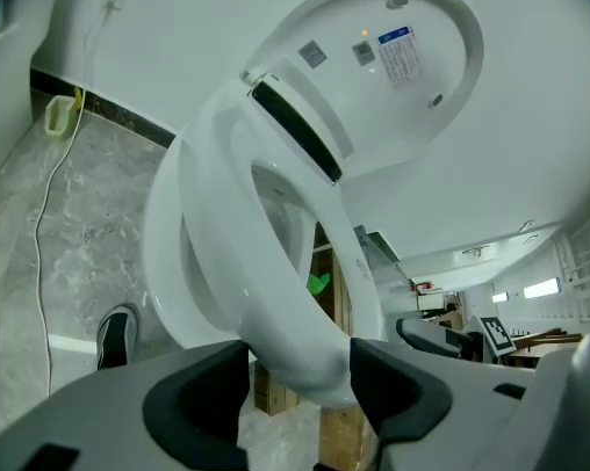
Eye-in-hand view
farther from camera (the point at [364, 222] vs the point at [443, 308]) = point at [443, 308]
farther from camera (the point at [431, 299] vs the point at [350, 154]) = point at [431, 299]
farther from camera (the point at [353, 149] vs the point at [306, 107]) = point at [353, 149]
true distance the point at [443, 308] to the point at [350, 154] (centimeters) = 461.5
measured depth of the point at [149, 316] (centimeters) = 44.6
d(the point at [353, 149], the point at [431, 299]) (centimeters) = 447.0
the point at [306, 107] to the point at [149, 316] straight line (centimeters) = 74.9
